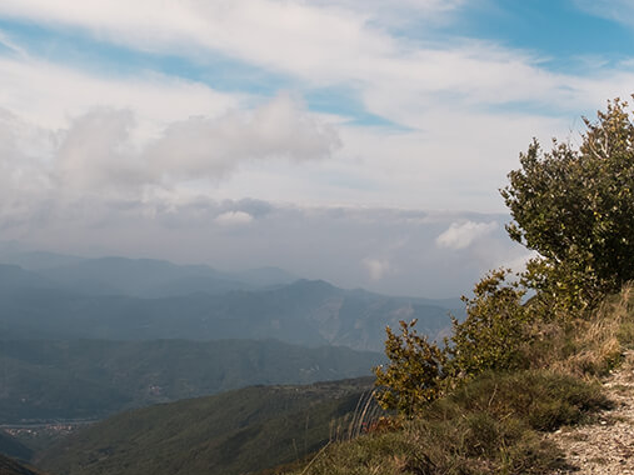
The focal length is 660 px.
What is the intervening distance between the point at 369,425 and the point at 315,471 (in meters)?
2.79

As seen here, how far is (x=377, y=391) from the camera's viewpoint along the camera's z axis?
11.0 meters

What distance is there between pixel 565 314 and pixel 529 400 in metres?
5.90

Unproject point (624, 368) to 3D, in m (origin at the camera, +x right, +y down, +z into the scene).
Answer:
(4.28, 1.77, 9.33)

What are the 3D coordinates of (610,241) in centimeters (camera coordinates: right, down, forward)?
(659, 5, 1470)

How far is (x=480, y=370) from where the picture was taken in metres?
10.2

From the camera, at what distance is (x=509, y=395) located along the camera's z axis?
25.5ft

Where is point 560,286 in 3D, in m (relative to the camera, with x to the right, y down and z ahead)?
(5.00, 0.96, 13.55)

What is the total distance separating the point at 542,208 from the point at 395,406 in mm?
6413

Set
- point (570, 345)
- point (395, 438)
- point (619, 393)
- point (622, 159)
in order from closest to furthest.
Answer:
point (395, 438) < point (619, 393) < point (570, 345) < point (622, 159)

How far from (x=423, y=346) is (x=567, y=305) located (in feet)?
11.3

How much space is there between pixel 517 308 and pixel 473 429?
560 cm

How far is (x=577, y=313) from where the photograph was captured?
42.3 ft

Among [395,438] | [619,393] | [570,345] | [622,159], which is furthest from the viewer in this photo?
[622,159]

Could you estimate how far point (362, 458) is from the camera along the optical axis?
6395 mm

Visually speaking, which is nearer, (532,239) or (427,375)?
(427,375)

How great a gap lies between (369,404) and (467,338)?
2.18 m

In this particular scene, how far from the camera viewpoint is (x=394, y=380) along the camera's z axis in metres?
11.3

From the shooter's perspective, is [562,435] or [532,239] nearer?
[562,435]

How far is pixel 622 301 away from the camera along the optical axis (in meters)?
12.9

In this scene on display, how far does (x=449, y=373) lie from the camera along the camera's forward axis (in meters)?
11.0

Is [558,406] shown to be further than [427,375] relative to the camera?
No

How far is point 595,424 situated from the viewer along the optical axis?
23.7 feet
